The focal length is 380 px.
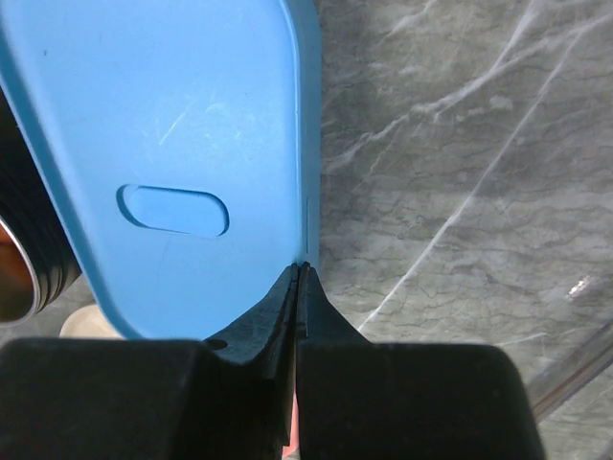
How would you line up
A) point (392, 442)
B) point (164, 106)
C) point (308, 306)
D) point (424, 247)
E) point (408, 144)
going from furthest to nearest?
point (424, 247) → point (408, 144) → point (164, 106) → point (308, 306) → point (392, 442)

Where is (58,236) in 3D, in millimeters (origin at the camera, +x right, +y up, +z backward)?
(-119, -4, -174)

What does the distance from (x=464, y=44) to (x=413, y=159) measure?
0.161 feet

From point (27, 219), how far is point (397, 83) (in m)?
0.17

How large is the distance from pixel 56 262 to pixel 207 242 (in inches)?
3.24

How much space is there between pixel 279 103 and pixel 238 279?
77 mm

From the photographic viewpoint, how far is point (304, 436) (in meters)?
0.03

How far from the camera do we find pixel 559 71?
138mm

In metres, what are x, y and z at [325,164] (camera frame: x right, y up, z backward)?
(0.006, 0.030, -0.179)

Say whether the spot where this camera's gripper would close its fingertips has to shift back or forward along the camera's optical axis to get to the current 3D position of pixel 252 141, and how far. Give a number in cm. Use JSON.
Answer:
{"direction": "back", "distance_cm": 2.5}

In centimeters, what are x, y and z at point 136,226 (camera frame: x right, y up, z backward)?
(-7.3, 0.1, -15.6)

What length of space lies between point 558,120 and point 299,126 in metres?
0.11

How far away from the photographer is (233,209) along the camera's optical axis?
0.14 metres

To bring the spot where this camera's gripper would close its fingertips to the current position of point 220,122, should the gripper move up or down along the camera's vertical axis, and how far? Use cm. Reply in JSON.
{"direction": "up", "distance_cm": 5.3}

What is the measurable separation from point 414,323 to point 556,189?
0.11 metres

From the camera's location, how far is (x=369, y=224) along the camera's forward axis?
19.3 cm

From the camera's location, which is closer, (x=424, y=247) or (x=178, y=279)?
(x=178, y=279)

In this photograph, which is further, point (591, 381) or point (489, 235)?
point (591, 381)

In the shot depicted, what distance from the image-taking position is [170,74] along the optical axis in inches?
4.63

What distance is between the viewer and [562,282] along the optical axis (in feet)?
0.61

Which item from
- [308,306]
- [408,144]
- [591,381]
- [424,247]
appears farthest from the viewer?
[591,381]

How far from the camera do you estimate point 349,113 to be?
16.4cm

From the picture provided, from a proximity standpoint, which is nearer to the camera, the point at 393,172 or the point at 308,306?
the point at 308,306

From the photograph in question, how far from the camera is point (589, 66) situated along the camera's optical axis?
135 millimetres

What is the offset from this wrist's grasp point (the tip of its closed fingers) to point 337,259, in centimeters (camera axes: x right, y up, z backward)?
(1.9, 0.1, -6.0)

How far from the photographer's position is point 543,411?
0.24 metres

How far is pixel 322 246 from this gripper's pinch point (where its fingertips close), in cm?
5.9
